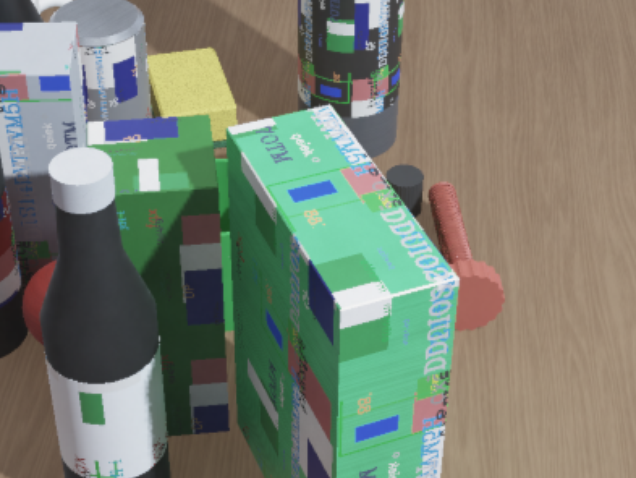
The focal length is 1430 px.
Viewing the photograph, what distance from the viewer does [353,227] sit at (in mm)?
667

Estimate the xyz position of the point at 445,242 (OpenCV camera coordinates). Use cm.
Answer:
(8.5, 0.2, 95.7)

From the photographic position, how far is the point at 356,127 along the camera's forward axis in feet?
3.473

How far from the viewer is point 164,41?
3.963 ft

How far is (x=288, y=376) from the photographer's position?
0.730 metres

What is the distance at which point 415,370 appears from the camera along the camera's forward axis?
0.667m

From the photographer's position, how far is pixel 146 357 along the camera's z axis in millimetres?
739

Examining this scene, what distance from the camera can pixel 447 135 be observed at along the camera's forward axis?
3.627 feet

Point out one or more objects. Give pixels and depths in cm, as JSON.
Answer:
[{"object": "sponge", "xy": [191, 89], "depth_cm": 108.5}, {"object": "bolt", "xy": [473, 276], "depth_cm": 90.5}]

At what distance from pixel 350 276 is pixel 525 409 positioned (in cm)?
27.9

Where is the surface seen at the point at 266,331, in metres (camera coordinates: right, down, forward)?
(-0.027, 0.048, 0.751)

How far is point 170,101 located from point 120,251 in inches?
14.89

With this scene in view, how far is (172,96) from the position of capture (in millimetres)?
1078
